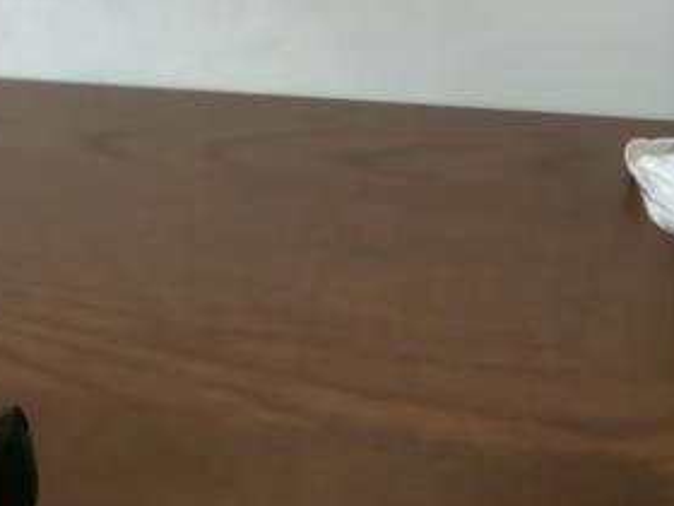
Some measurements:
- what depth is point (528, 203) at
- About 481 millimetres from the camera.
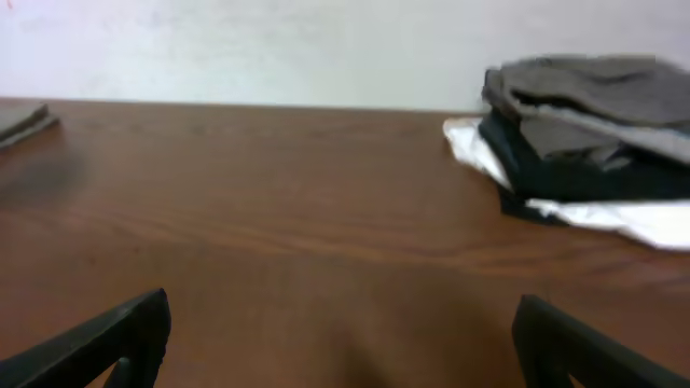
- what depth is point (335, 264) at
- About 310 millimetres from the camera.
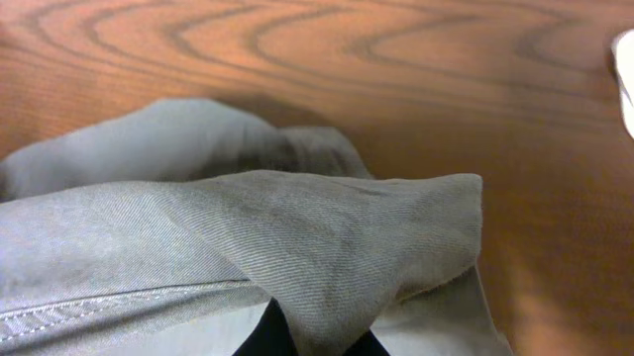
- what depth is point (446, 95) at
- About 258 millimetres from the camera.
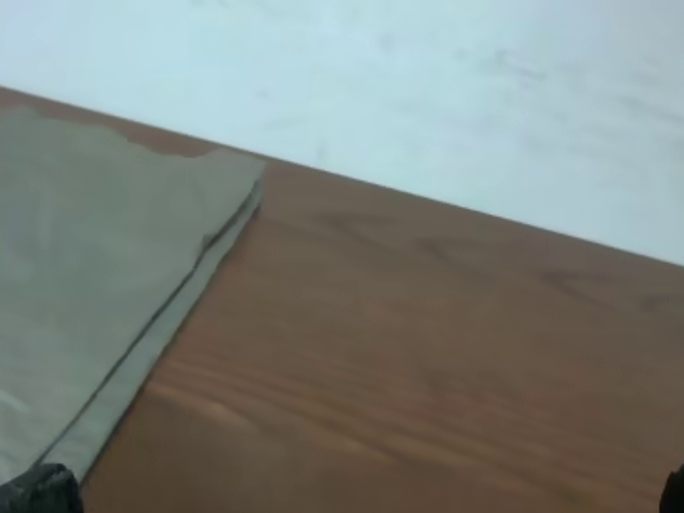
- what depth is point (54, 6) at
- About 574 millimetres from the camera.
